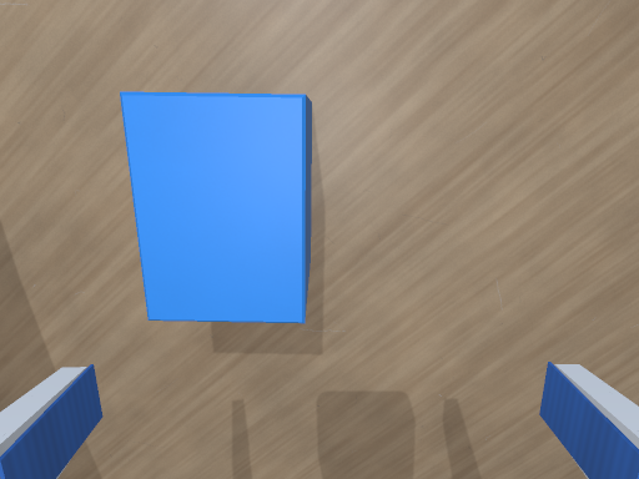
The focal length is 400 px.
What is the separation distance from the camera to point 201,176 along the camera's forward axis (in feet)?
0.453

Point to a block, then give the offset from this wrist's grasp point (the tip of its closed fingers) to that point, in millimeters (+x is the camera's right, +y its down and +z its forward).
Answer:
(221, 203), offset (-35, -49, 43)

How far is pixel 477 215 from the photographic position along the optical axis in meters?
0.220

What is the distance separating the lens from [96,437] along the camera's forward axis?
0.876ft

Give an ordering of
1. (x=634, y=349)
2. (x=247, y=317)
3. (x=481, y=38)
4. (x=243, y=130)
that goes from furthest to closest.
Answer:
(x=634, y=349), (x=481, y=38), (x=247, y=317), (x=243, y=130)

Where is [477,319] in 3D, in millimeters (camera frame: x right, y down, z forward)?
(94, 48, 238)

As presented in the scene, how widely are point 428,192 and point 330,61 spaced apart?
0.085 m

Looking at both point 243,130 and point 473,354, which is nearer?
point 243,130

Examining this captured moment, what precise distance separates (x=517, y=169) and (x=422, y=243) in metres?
0.063

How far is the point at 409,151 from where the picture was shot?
21.0 centimetres

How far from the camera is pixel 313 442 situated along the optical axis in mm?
266

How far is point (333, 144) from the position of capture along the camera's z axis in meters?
0.209

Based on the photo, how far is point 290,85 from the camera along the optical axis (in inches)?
7.92

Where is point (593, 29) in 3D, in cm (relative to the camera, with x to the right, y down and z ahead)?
(13.2, -10.1, 19.2)

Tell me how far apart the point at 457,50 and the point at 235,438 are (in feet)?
0.876

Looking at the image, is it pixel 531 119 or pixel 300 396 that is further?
pixel 300 396

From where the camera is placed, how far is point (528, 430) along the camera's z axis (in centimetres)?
26.2

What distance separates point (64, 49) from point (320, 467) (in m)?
0.290
